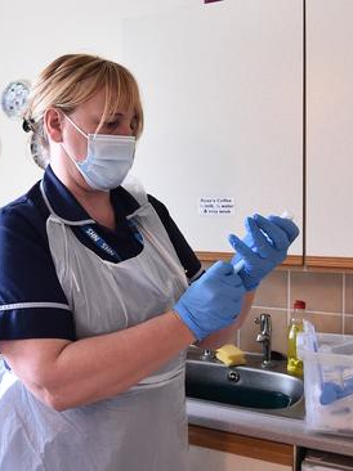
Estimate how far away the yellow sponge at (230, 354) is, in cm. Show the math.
Opposite edges: (215, 355), (245, 355)
Actual span: about 9.8 cm
Span in pixels = 245 - 215 = 30 px
Focal length: about 520 px
Distance from the camera = focal length * actual span / span in pixels = 520 * 9.8 / 30 = 169.9 cm
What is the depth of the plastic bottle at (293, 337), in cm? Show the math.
Opposite edges: (297, 299), (293, 376)
Actual span: about 24.6 cm
Span in pixels = sqrt((297 - 293)^2 + (376 - 299)^2) = 77 px
Distance from the camera = focal length * actual span / span in pixels = 520 * 24.6 / 77 = 166.1 cm
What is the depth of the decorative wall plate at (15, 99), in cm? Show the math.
Opposite edges: (16, 80), (16, 118)
Actual span: about 17.0 cm
Span in pixels = 118 - 80 = 38 px
Distance from the camera = focal length * actual span / span in pixels = 520 * 17.0 / 38 = 232.6 cm
